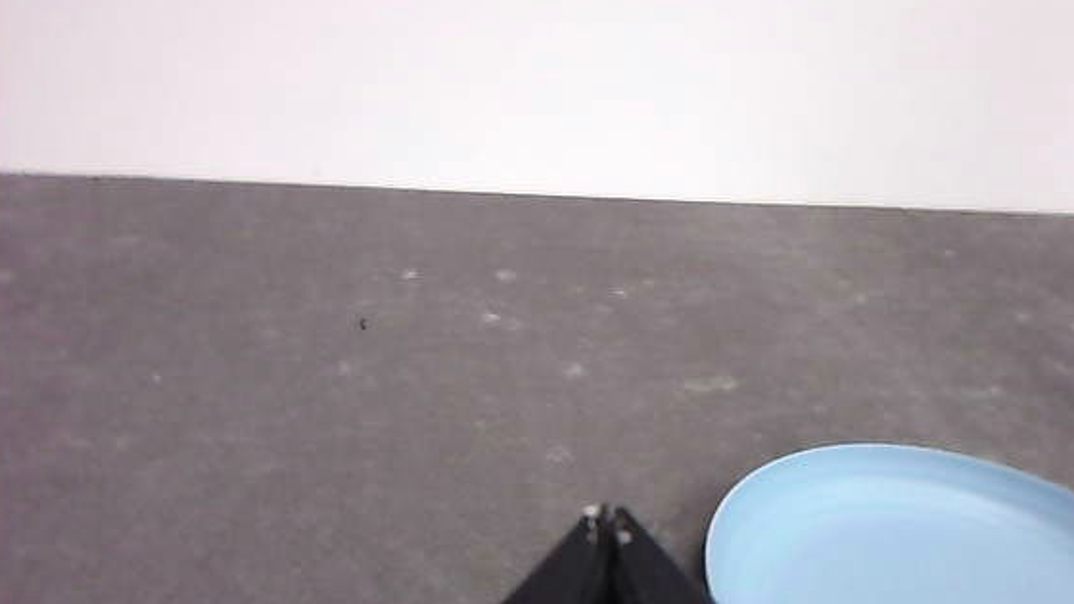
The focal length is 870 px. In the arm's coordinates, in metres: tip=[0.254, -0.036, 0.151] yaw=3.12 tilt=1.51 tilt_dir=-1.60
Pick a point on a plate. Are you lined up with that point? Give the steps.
Plate: at (921, 583)
Spot straight below the gripper: below the image
Error right in the image ≈ 0.139 m
Error up in the image ≈ 0.171 m
Image right, in the arm's axes = (cos(yaw), sin(yaw)) = (cos(3.12), sin(3.12)) = (-1.000, 0.022)
Image up, in the arm's axes = (-sin(yaw), cos(yaw)) = (-0.022, -1.000)
Move = error right × image right + error up × image up = 0.139 × (-1.000, 0.022) + 0.171 × (-0.022, -1.000) = (-0.143, -0.168) m
Goal = tip + move = (0.254, -0.036) + (-0.143, -0.168) = (0.111, -0.204) m
Length of the move = √((-0.143)² + (-0.168)²) = 0.221 m
Lined up (within 0.02 m)? 0.221 ≥ 0.02, so no
